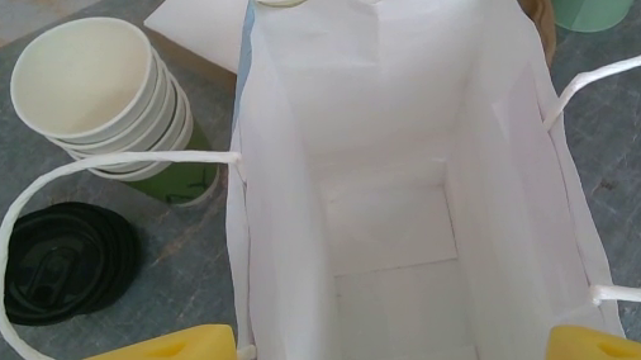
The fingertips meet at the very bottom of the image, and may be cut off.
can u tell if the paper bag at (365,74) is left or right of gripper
left
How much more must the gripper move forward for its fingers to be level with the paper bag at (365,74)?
18.3 centimetres
